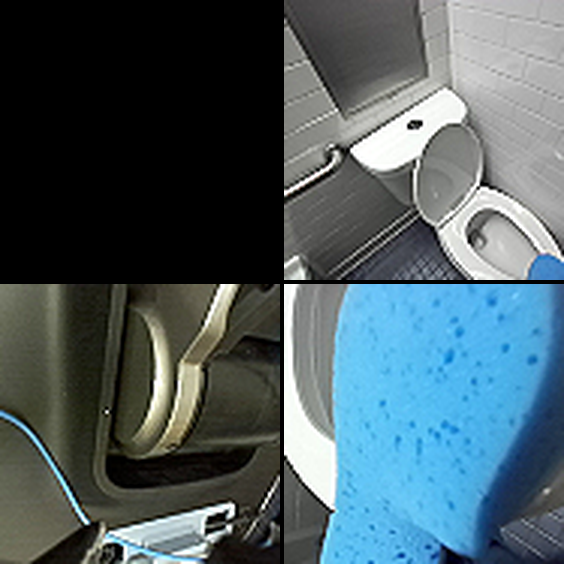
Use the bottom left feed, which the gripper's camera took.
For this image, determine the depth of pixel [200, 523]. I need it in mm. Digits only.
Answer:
333
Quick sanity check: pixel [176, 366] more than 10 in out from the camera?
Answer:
No
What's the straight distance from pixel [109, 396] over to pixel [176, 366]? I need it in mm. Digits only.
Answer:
63
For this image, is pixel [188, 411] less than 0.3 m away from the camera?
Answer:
Yes
